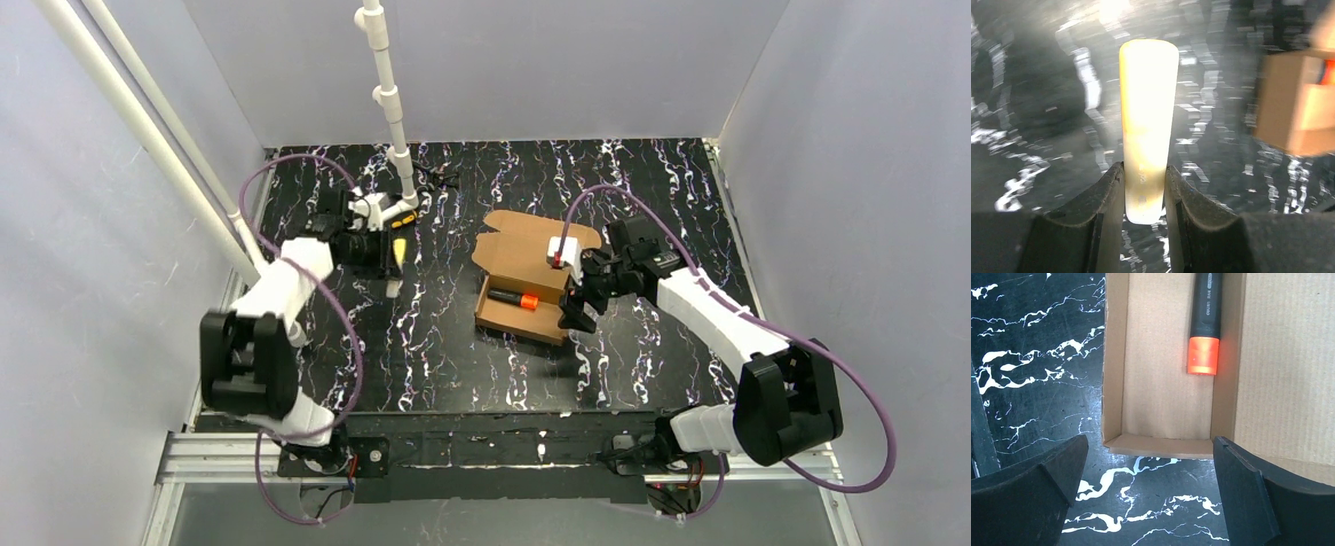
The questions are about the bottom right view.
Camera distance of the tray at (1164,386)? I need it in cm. 24.1 centimetres
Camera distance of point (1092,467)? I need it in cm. 25.0 centimetres
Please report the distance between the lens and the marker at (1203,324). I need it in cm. 22.0 centimetres
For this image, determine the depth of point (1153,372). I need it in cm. 24.1 centimetres
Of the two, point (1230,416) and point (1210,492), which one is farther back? point (1210,492)
